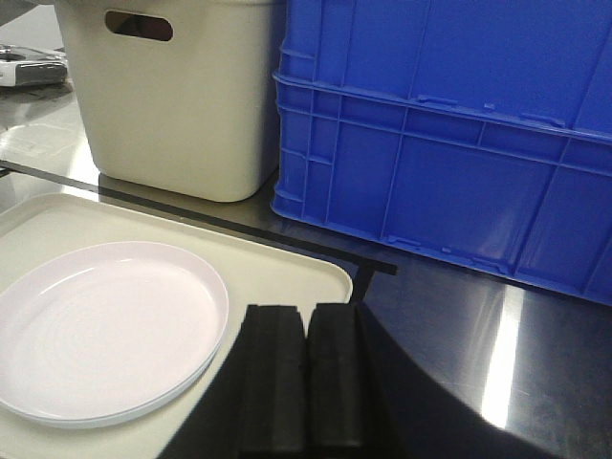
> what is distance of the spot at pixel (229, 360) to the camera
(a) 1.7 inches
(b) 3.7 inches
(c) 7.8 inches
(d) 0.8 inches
b
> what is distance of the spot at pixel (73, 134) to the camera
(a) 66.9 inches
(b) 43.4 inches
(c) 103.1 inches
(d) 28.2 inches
d
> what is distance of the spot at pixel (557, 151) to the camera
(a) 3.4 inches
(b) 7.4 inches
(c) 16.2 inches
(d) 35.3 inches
c
